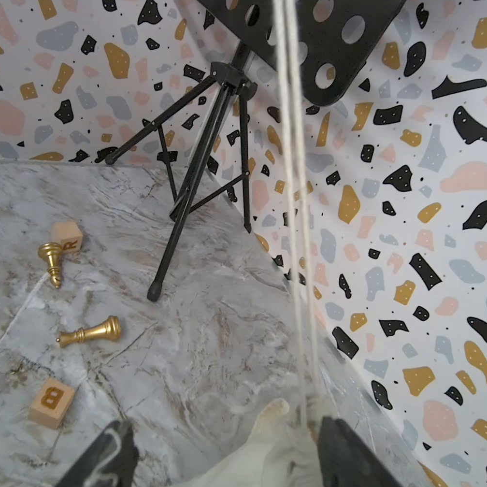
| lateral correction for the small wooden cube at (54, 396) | left |
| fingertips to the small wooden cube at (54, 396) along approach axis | 16 cm |
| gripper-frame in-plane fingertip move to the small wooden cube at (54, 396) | 17 cm left, 17 cm down |
